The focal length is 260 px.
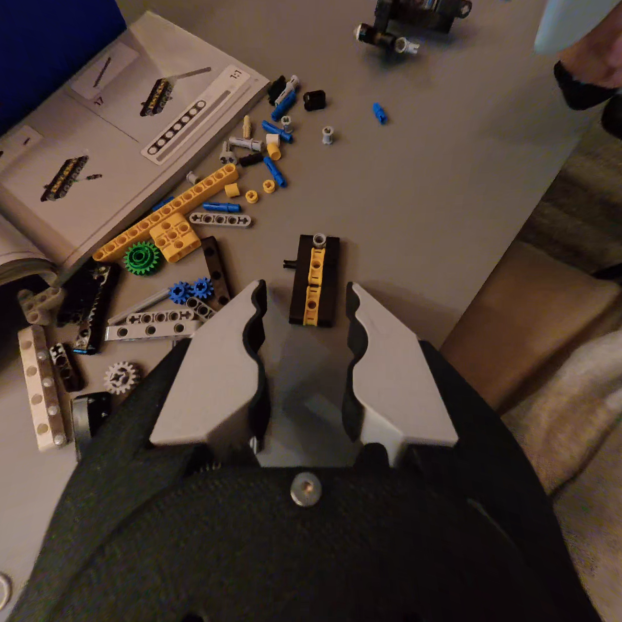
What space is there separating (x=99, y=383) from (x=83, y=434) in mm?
28

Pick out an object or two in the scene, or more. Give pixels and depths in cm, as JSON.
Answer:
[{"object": "worktop", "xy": [420, 188], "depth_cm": 16.8}, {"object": "black-and-yellow lego block", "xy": [313, 282], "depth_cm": 14.9}]

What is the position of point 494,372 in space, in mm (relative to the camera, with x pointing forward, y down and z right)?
(150, 35, 106)

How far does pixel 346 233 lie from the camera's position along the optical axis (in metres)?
0.163

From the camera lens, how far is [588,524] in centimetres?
9.9

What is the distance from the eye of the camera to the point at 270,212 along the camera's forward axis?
169 mm

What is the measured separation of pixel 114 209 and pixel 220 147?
0.080 metres

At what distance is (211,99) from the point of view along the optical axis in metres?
0.185

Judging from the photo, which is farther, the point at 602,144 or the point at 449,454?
the point at 602,144

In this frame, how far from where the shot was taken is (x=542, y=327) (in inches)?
6.15

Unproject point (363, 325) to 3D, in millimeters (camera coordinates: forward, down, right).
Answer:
(101, 5, 20)

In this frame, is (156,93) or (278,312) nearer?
(278,312)

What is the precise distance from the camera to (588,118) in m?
0.174

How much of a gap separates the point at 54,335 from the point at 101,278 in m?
0.043

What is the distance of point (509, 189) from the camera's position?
0.543 ft

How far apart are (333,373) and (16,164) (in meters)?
0.253

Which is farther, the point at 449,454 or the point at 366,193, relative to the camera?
the point at 366,193

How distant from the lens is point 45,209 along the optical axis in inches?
6.54
